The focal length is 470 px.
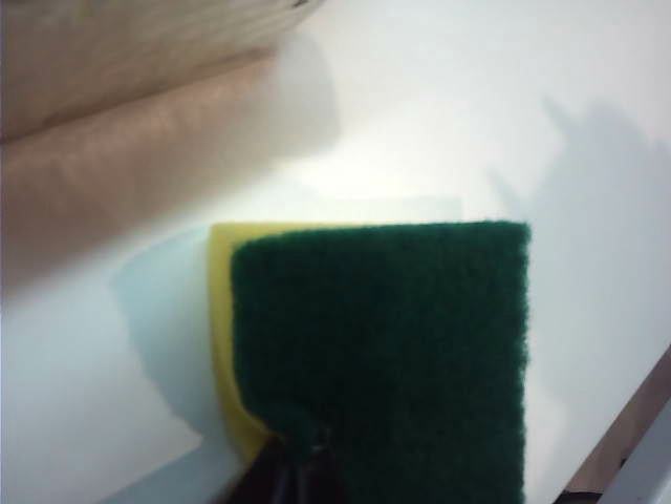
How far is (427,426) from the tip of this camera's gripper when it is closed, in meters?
0.03

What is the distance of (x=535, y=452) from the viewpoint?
156mm

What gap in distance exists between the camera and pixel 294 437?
8.5 centimetres

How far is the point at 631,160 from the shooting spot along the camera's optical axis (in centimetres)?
18.7

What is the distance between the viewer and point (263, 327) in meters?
0.09

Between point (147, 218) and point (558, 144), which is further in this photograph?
point (558, 144)

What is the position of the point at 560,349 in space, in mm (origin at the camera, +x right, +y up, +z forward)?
(74, -33, 164)

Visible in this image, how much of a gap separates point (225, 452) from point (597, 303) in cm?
14.0

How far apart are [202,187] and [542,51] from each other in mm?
124

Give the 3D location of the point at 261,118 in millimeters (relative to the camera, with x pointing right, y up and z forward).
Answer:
(-19, 31, 109)

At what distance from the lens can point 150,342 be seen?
97mm

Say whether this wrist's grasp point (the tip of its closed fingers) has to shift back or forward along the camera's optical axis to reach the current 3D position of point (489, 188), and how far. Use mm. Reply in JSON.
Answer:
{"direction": "forward", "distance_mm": 52}

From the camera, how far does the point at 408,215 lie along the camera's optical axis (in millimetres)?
131

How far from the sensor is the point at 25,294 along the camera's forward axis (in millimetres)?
86

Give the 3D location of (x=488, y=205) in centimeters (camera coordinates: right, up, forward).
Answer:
(4.4, 1.5, 14.6)

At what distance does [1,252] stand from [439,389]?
0.281 ft

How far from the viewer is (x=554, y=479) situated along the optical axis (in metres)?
0.16

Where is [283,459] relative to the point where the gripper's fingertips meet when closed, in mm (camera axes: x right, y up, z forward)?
(-2, 1, -10)

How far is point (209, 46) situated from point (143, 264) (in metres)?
0.04

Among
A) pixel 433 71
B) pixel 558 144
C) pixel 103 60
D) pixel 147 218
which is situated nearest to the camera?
pixel 103 60

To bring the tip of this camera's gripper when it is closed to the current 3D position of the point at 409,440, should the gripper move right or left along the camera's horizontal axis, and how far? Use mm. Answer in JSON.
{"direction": "right", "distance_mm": 22}

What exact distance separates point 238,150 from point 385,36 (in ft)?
0.17

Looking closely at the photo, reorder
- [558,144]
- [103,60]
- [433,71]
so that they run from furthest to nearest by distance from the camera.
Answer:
[558,144], [433,71], [103,60]

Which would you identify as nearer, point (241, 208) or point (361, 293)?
point (361, 293)

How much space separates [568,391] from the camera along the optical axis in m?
0.17

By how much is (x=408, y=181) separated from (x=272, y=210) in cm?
4.1

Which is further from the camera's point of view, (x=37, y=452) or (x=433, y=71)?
(x=433, y=71)
